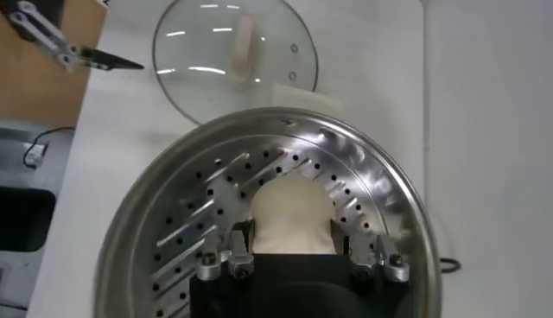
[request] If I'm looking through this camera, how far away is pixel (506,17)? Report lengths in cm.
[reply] Roughly 58.9 cm from the viewpoint.
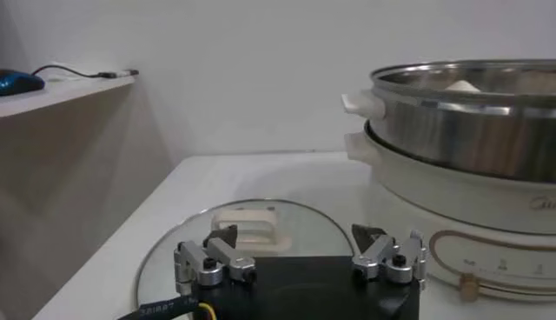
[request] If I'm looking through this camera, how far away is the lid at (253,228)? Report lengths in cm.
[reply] Roughly 37.7 cm from the viewpoint.
